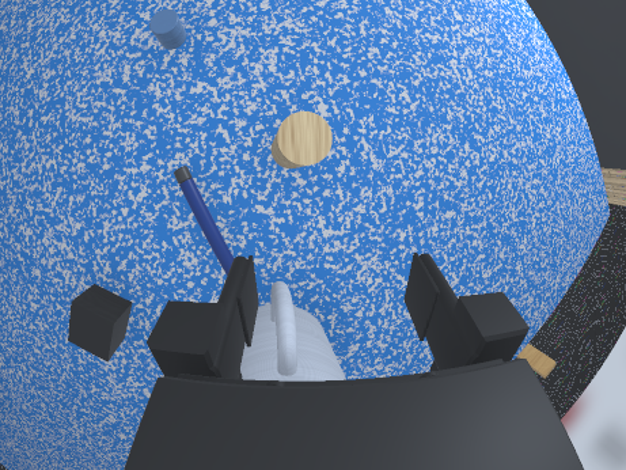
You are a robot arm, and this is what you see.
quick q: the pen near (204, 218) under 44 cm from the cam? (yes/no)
yes

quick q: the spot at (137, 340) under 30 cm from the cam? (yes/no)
yes

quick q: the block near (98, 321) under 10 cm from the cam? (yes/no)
no

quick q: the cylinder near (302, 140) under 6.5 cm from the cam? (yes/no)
no

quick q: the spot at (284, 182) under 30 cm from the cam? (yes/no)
yes

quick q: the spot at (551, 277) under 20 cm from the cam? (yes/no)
no

